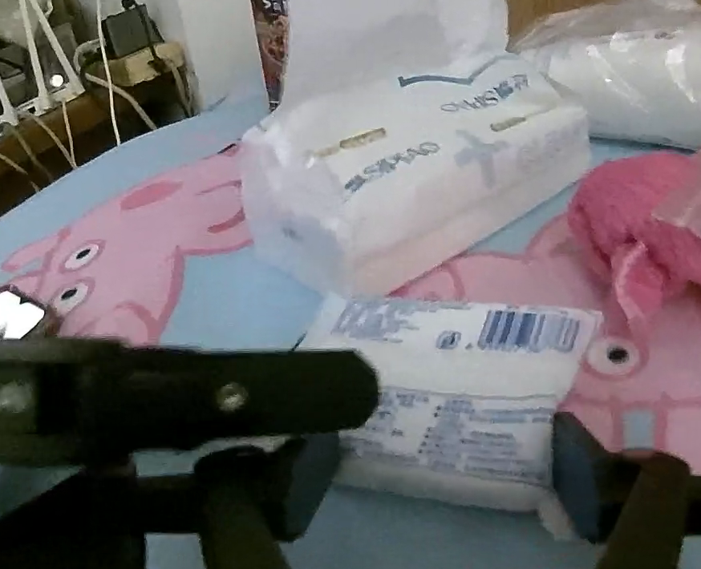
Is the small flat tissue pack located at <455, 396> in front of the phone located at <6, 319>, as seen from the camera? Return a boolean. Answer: True
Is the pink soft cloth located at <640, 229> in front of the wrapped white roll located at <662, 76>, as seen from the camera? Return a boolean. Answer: True
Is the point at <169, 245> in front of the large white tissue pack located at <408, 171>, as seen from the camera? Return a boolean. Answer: False
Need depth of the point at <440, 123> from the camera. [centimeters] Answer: 25.1
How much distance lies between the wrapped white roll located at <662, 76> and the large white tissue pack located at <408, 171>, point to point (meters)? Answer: 0.165
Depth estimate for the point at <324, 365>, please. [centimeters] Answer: 11.7
